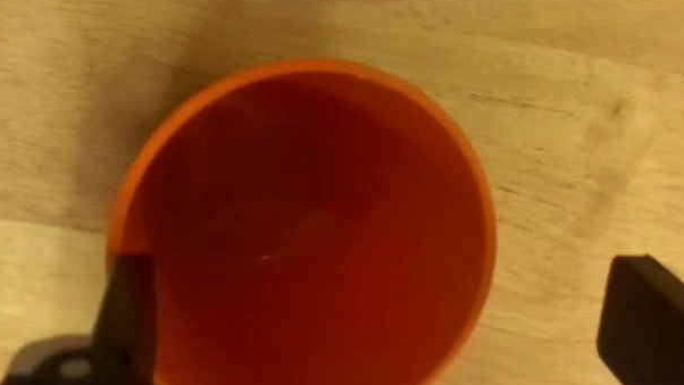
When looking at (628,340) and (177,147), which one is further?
(177,147)

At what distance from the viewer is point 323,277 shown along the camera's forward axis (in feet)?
0.753

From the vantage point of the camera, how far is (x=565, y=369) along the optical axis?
28.7cm

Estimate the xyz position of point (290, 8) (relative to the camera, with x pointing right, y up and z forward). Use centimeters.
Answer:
(-1.5, 5.3, 23.9)

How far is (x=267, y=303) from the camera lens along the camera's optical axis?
0.739 feet

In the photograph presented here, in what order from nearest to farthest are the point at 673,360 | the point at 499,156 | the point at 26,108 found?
the point at 673,360 → the point at 26,108 → the point at 499,156

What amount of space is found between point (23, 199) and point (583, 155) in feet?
0.561

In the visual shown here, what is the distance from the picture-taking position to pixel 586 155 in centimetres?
27.2

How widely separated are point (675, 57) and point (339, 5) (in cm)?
10.7

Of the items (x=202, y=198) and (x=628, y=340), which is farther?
(x=202, y=198)

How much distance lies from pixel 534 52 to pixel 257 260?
104 millimetres

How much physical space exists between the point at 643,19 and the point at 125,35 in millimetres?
155

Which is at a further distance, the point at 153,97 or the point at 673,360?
the point at 153,97

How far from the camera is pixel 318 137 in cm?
23.5

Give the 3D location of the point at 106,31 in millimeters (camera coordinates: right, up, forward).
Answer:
(-66, 45, 227)

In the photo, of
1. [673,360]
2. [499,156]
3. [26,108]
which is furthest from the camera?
[499,156]

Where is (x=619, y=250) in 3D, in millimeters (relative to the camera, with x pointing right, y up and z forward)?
(88, -19, 282)

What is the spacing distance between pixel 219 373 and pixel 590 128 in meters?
0.145

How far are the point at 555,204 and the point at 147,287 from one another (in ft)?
0.550

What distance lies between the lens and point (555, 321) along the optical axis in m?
0.282

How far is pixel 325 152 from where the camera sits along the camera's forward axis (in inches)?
9.32

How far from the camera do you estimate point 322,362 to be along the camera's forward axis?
19.8 cm

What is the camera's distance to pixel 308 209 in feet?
0.798
